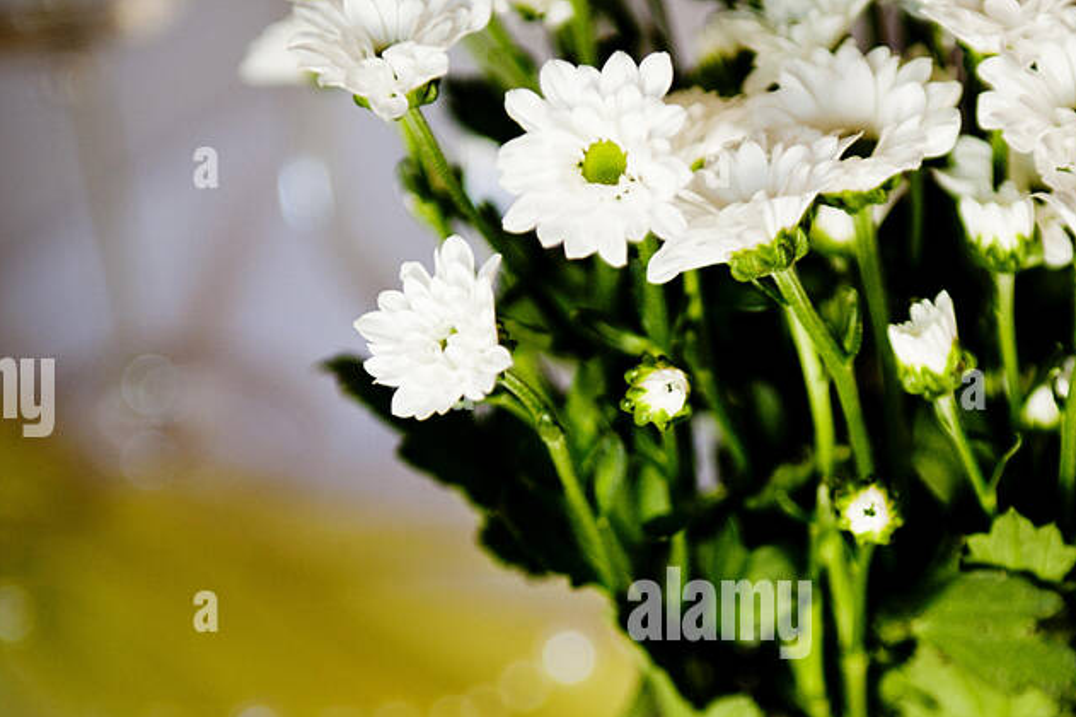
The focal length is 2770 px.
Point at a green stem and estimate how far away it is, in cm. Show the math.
Pixel: (880, 338)
Edge pixels: (863, 207), (901, 482)
Size in pixels = sqrt((901 - 863)^2 + (482 - 207)^2) = 278 px
Actual size: about 4.4 cm
Depth = focal length * actual size / size in pixels = 2770 * 4.4 / 278 = 43.8 cm
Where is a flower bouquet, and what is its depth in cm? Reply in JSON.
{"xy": [826, 395], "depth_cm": 44.8}
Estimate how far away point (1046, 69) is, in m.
0.42
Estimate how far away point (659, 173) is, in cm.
40.9
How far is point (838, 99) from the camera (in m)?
0.43
